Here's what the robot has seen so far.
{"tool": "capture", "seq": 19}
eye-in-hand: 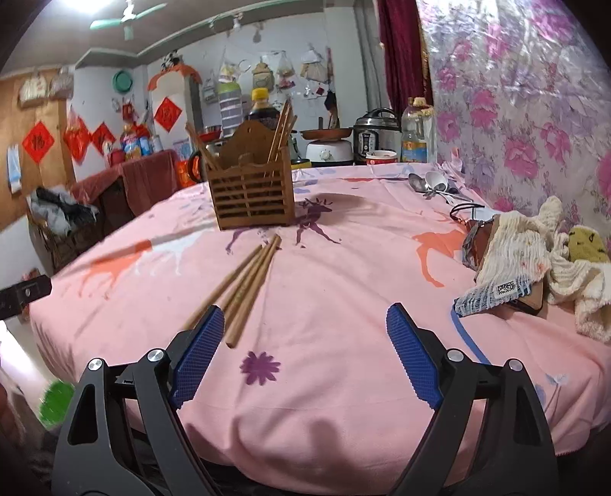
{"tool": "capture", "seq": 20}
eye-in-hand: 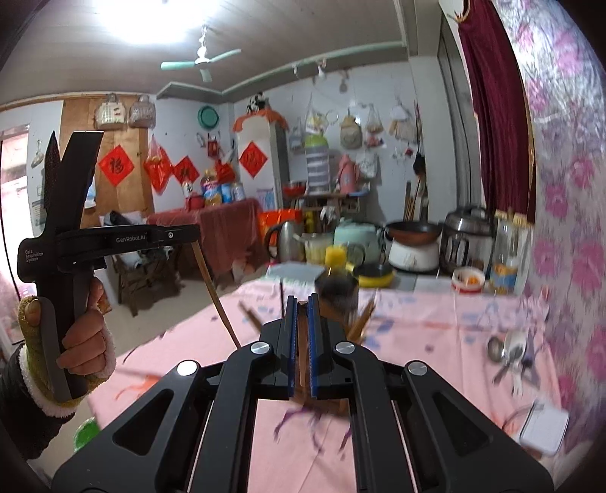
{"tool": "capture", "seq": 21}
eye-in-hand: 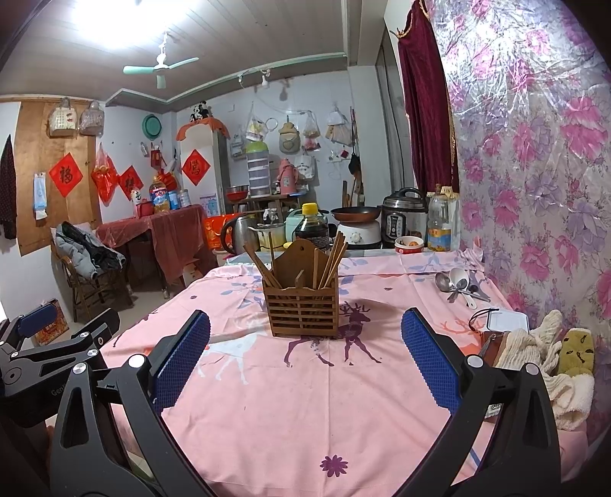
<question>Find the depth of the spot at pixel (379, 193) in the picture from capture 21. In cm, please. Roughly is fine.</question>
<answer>Looking through the camera, the spot at pixel (379, 193) in the picture from capture 21 is about 239 cm away.</answer>
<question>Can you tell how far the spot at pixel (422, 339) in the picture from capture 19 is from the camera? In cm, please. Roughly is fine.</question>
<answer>The distance between the lens and the spot at pixel (422, 339) in the picture from capture 19 is 8 cm.</answer>
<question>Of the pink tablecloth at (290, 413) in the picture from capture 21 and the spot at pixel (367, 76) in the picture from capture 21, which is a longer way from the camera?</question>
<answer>Out of the pink tablecloth at (290, 413) in the picture from capture 21 and the spot at pixel (367, 76) in the picture from capture 21, the one further from the camera is the spot at pixel (367, 76) in the picture from capture 21.</answer>
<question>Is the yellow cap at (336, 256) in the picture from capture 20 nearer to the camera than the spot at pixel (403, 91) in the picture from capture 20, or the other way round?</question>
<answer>Weighing the spot at pixel (403, 91) in the picture from capture 20 against the yellow cap at (336, 256) in the picture from capture 20 for camera distance, the nearer is the yellow cap at (336, 256) in the picture from capture 20.</answer>
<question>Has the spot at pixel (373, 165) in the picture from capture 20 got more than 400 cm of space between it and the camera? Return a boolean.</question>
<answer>false</answer>
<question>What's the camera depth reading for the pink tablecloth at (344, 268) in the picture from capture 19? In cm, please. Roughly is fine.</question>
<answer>Seen from the camera, the pink tablecloth at (344, 268) in the picture from capture 19 lies at a depth of 28 cm.</answer>
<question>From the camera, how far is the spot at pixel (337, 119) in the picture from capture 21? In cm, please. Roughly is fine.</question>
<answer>The camera sees the spot at pixel (337, 119) in the picture from capture 21 at a depth of 239 cm.</answer>
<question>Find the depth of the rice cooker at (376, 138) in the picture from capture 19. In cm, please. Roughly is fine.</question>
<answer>The estimated depth of the rice cooker at (376, 138) in the picture from capture 19 from the camera is 93 cm.</answer>
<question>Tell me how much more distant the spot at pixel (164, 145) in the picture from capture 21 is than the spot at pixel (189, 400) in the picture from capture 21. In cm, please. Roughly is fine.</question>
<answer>How much farther the spot at pixel (164, 145) in the picture from capture 21 is than the spot at pixel (189, 400) in the picture from capture 21 from the camera: 242 cm.</answer>
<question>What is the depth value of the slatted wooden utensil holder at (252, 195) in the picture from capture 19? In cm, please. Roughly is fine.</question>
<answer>Relative to the camera, the slatted wooden utensil holder at (252, 195) in the picture from capture 19 sits at a depth of 40 cm.</answer>
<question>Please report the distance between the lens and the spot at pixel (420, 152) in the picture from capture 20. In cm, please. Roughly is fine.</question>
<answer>The z-distance from the camera to the spot at pixel (420, 152) in the picture from capture 20 is 203 cm.</answer>
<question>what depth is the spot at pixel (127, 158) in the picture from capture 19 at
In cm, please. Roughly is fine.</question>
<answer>From the lens, the spot at pixel (127, 158) in the picture from capture 19 is about 145 cm away.</answer>
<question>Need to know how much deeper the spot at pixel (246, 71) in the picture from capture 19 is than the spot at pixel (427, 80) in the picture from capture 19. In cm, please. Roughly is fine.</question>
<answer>Along the optical axis, the spot at pixel (246, 71) in the picture from capture 19 lies beyond the spot at pixel (427, 80) in the picture from capture 19 by 152 cm.</answer>
